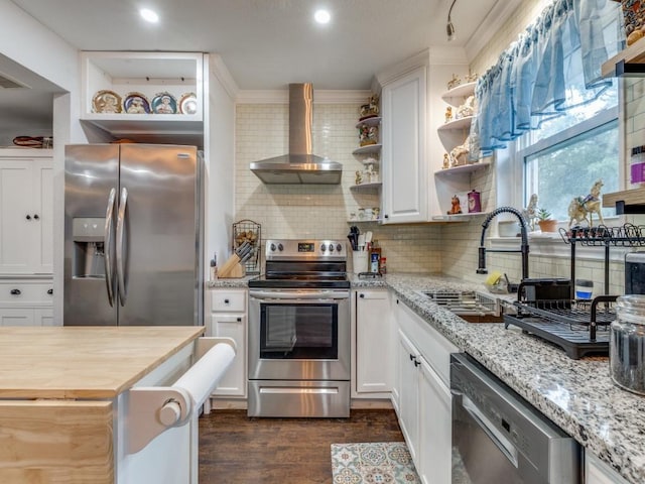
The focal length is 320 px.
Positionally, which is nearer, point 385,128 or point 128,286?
point 128,286

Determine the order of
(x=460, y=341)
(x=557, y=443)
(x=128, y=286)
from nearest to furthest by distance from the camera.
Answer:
(x=557, y=443) < (x=460, y=341) < (x=128, y=286)

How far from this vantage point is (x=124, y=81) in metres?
2.70

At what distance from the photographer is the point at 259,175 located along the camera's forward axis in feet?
8.85

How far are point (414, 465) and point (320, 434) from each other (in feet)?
2.15

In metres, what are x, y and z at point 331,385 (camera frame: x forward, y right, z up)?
(2.30, 0.06, -1.05)

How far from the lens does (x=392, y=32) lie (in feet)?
7.06

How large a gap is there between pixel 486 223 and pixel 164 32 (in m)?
2.40

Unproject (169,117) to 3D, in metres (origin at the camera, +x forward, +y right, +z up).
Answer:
(2.43, -1.18, 0.96)

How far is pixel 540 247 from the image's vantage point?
64.2 inches

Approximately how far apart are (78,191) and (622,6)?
2.81 metres

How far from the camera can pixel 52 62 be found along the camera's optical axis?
2146mm

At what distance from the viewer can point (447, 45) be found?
91.3 inches

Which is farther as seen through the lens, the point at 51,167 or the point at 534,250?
the point at 51,167

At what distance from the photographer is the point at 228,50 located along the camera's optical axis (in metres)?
2.37

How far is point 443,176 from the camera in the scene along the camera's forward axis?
239 centimetres

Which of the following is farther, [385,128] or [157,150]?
[385,128]

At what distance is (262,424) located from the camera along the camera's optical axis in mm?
2221

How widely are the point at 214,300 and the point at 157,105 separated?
162 centimetres

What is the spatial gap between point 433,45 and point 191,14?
1.67 meters

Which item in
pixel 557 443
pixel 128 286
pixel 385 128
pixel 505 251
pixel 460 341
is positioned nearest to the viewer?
pixel 557 443

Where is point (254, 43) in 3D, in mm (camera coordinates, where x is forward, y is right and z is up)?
(2283, -493, 1434)

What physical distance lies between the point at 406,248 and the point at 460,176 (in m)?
0.85
